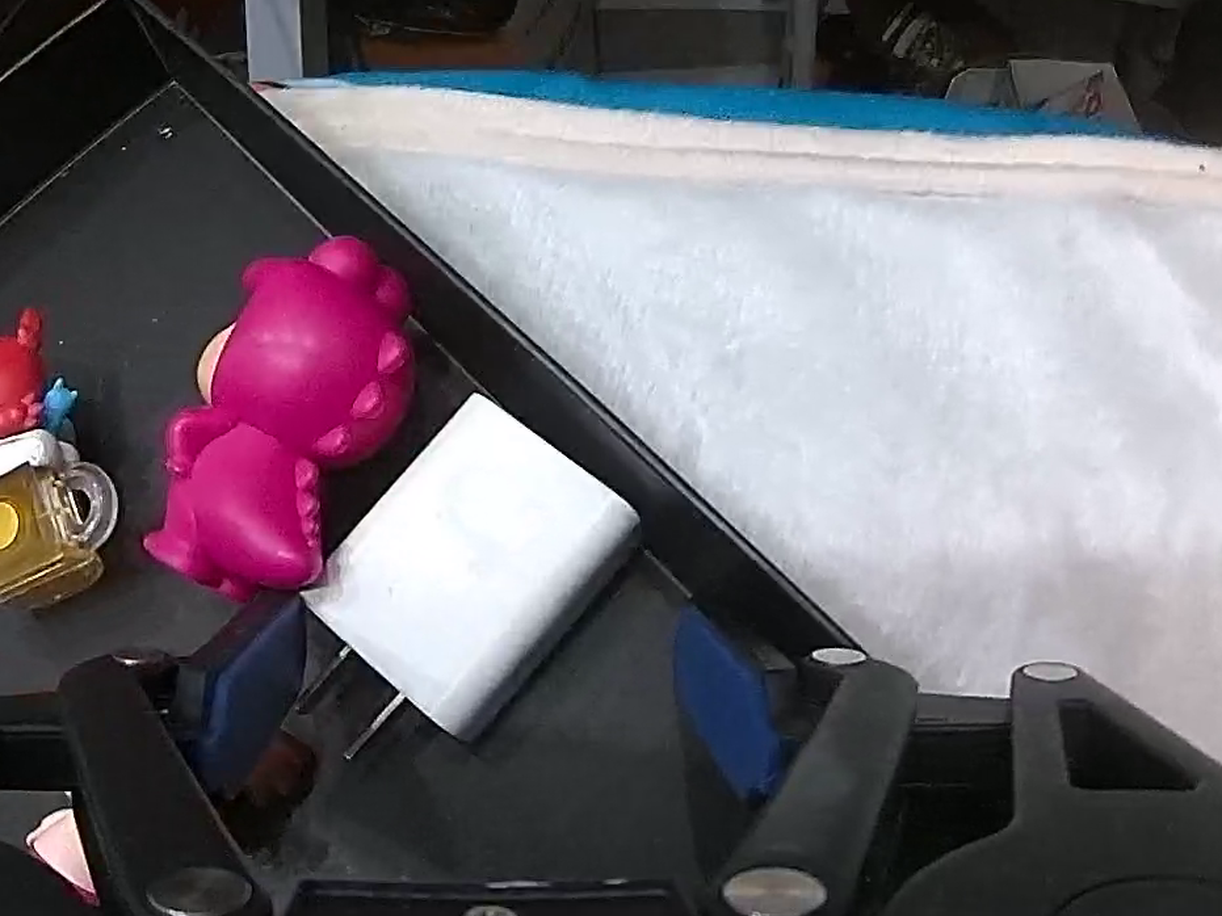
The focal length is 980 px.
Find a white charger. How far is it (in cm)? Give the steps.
Position in the image: (465, 574)
Edges: (380, 673), (563, 456)
Apparent size = √((563 − 380)² + (673 − 456)²) = 284 px
Actual size ≈ 4.4 cm
Depth = focal length × actual size ÷ apparent size = 980 × 4.4 ÷ 284 = 15.2 cm
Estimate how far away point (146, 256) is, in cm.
21.6
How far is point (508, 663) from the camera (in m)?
0.146
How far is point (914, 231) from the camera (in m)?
0.175
